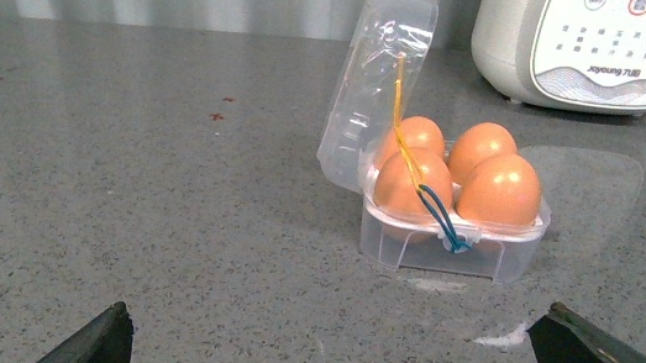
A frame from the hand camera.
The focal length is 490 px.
- width of the egg at pixel (502,190)?
[1] 19mm [2] 9mm [3] 40mm
- 3
